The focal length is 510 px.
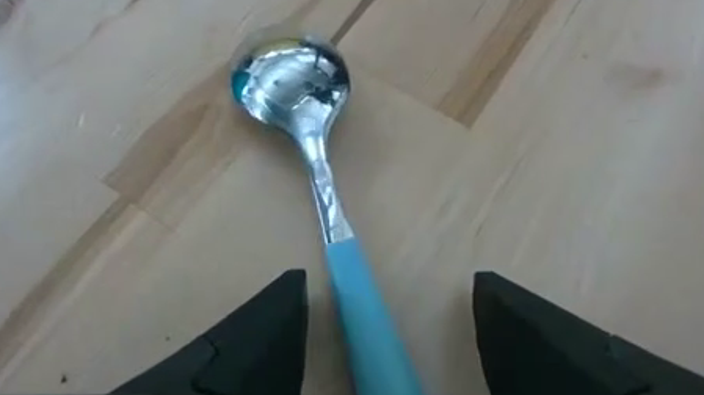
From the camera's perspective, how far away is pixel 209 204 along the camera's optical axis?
0.117 meters

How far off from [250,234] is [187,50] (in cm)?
5.6

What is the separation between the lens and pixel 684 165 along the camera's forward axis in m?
0.129

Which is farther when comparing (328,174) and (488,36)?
(488,36)

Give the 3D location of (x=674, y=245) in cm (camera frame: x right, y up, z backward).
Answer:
(7.6, -1.1, -11.9)

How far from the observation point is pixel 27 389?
0.323 ft

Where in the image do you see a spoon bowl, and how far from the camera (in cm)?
[290, 79], 12.4 cm

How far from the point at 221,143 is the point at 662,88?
11.8 centimetres

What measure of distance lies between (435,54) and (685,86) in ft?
0.227

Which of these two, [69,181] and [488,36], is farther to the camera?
[488,36]

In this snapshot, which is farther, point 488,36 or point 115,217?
point 488,36

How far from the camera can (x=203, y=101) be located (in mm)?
129

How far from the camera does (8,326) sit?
10.3 centimetres

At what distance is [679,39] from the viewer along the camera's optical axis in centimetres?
14.6

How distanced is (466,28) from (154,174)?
92mm

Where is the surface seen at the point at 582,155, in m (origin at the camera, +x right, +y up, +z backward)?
(0.058, 0.010, -0.128)

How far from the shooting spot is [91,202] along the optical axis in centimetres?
11.6

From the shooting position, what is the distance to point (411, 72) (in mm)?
136
